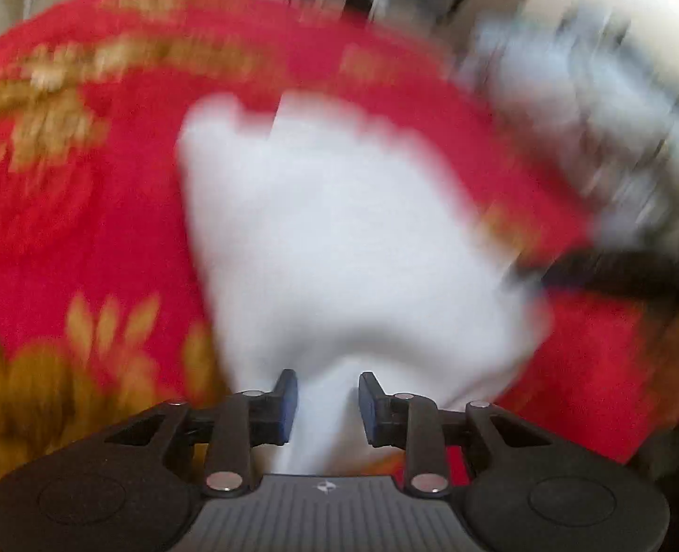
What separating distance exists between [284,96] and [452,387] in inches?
14.97

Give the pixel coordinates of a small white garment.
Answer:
(338,226)

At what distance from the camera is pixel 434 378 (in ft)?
0.599

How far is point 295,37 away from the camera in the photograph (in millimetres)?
633

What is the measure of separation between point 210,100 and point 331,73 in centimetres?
27.9

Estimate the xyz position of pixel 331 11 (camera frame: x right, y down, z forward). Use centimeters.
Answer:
(-2.2, -108.7, 113.1)

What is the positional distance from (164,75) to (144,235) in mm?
282

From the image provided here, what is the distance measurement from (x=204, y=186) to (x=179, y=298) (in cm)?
7.3

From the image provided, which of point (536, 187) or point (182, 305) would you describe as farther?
point (536, 187)

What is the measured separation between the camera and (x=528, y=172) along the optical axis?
64.9 centimetres

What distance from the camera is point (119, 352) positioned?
147mm

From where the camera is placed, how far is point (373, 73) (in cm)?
62.4

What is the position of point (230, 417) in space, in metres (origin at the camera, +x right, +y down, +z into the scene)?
(-0.029, 0.038, 0.085)

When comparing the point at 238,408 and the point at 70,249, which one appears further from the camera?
the point at 70,249

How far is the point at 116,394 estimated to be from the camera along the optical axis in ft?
0.440

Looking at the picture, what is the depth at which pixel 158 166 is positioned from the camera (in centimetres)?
23.5

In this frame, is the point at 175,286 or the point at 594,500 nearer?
the point at 594,500

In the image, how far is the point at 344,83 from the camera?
20.11 inches
